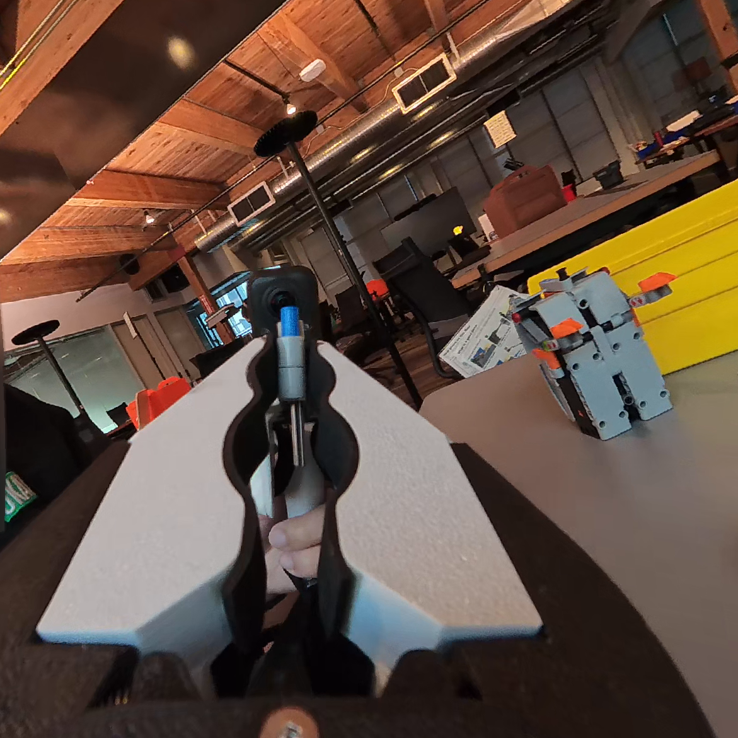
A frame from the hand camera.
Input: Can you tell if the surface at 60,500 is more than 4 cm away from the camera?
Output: yes
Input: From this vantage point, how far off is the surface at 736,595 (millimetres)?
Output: I'd estimate 230 mm.
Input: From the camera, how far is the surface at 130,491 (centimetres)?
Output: About 7.9 cm.
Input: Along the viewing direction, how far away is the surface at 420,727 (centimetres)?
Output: It's 5.1 cm away.
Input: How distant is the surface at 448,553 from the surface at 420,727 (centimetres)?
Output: They're about 2.6 cm apart.
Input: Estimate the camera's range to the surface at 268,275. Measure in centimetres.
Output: Approximately 31.2 cm.
